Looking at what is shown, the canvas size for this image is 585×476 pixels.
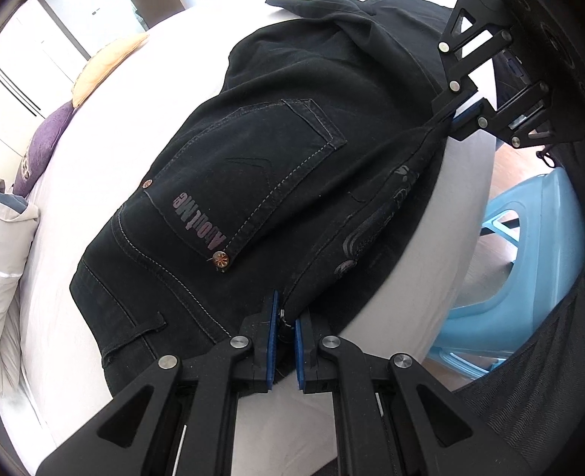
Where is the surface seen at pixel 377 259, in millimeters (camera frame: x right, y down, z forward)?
(51, 13, 132)

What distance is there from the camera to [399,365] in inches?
2.52

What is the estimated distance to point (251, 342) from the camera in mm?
77

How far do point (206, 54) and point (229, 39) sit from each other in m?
0.086

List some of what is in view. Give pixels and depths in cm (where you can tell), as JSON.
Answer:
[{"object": "white bed", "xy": [103, 152], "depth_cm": 38.8}, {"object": "light blue plastic stool", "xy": [518, 281]}]

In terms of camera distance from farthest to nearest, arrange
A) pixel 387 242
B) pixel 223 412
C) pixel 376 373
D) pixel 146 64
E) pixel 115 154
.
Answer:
pixel 146 64 > pixel 115 154 > pixel 387 242 > pixel 376 373 > pixel 223 412

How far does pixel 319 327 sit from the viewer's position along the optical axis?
92 mm

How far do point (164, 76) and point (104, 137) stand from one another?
23.4 centimetres

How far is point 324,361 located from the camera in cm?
7.2

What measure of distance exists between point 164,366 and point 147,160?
1.219 ft

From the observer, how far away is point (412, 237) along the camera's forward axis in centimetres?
13.4

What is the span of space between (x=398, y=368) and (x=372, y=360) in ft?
0.039

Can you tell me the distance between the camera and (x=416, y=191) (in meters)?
0.138

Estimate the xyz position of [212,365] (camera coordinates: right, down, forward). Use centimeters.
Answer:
(-2.5, 4.1, 6.2)

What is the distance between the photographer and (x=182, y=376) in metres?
0.059

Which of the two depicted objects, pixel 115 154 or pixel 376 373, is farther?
pixel 115 154

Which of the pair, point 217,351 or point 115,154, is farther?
point 115,154

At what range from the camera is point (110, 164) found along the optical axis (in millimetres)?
355
